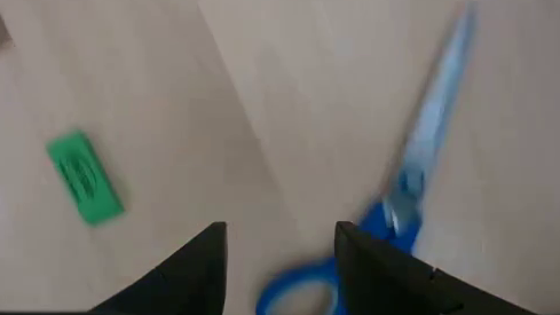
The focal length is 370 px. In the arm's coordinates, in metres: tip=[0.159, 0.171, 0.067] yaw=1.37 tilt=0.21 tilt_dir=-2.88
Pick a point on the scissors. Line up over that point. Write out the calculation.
Scissors: pixel (392, 220)
Spot straight below the gripper: (279, 183)
Gap right in the picture ≈ 0.055 m
Gap up in the picture ≈ -0.016 m
Picture right, in the arm's axes = (cos(yaw), sin(yaw)) = (cos(1.37), sin(1.37)) = (0.199, 0.980)
Picture up, in the arm's axes = (-sin(yaw), cos(yaw)) = (-0.980, 0.199)
Move = gap right * picture right + gap up * picture up = 0.055 * (0.199, 0.980) + (-0.016) * (-0.980, 0.199) = (0.027, 0.051) m
New position = tip + move = (0.159, 0.171) + (0.027, 0.051) = (0.186, 0.222) m
Distance to move = sqrt(0.027^2 + 0.051^2) = 0.058 m
Lined up already (within 0.02 m)? 0.058 >= 0.02, so no
